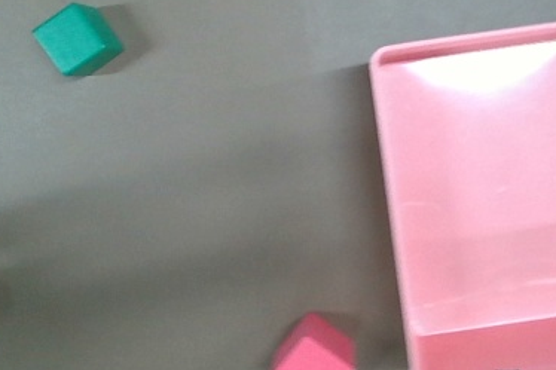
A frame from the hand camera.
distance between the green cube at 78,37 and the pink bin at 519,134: 430 millimeters.
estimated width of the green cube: 59 millimeters.
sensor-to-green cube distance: 515 millimeters.
